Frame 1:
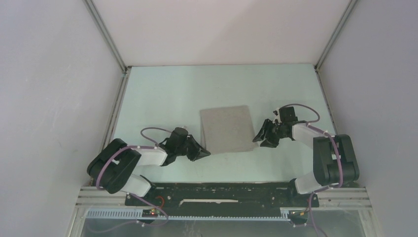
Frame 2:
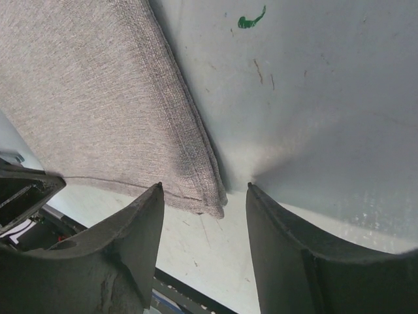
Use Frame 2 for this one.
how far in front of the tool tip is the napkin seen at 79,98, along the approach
7.3 cm
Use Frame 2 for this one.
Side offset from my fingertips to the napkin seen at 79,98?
8.7 cm left
